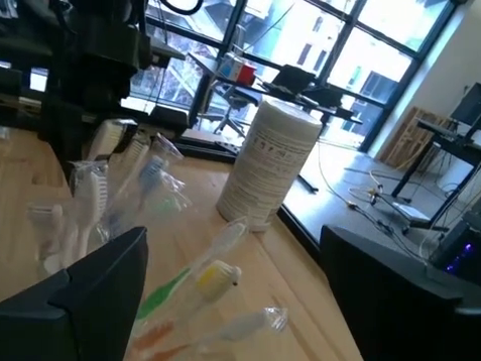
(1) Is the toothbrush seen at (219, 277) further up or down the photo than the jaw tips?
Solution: Down
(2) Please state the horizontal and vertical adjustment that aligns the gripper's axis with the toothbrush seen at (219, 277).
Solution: Left by 0.5 cm, then down by 6.3 cm
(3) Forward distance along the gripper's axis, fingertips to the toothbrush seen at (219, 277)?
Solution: About 6.1 cm
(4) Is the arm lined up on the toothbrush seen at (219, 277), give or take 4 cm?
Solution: No
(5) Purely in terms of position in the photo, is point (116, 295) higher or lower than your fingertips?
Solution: Lower
